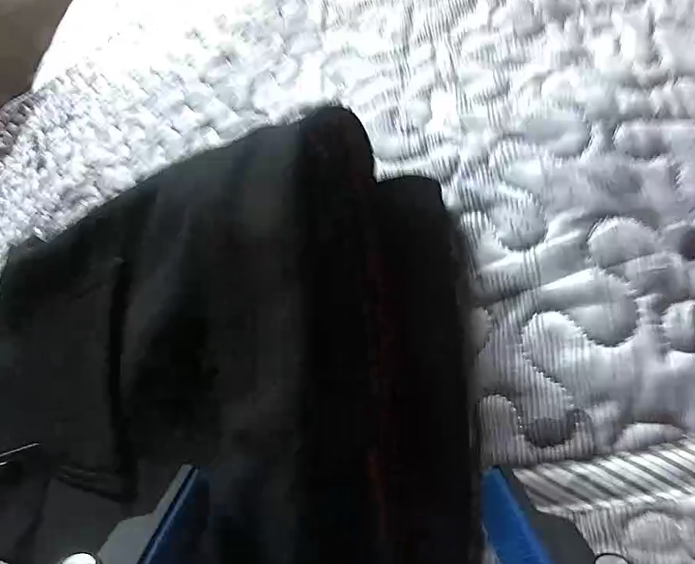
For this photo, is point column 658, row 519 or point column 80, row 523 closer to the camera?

Point column 658, row 519.

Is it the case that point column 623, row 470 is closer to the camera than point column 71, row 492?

Yes.

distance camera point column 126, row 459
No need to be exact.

About 168 mm.

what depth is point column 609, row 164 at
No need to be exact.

About 145 mm.

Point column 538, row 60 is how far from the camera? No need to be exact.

About 173 mm.

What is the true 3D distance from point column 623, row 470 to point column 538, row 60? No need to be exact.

About 158 mm.

